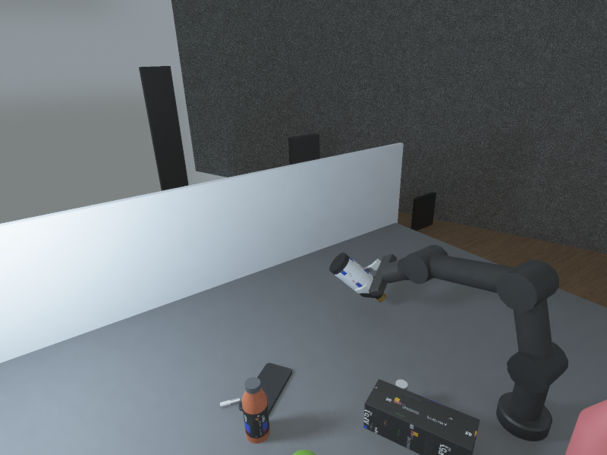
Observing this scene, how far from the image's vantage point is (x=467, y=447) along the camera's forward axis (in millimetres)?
684

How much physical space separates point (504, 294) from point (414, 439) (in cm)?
32.3

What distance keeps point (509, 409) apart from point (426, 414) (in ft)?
0.621

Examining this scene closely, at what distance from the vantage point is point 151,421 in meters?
0.835

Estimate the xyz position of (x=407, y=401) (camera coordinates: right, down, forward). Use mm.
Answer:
(207, 348, 778)

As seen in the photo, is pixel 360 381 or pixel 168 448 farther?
pixel 360 381

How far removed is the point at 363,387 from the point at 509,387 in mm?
334

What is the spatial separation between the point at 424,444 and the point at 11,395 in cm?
92.9

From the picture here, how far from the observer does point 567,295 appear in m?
1.217

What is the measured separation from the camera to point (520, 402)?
0.766 meters

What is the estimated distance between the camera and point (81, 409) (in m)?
0.868

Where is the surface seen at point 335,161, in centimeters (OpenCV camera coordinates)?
(12.0, -24.8, 145.5)

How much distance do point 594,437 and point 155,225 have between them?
1062 mm

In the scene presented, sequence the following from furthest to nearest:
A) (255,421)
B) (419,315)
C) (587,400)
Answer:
1. (419,315)
2. (587,400)
3. (255,421)

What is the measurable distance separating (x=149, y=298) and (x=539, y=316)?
1026 mm

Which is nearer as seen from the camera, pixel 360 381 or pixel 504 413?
pixel 504 413

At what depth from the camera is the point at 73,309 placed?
3.527ft

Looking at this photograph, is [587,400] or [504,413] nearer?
[504,413]

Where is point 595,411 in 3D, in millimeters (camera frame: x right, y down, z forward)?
(394, 248, 524)

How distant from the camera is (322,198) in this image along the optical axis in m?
1.474

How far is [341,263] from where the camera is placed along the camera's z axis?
108.9 cm

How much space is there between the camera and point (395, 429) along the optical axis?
75.9 centimetres

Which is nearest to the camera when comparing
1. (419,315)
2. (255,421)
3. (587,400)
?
(255,421)
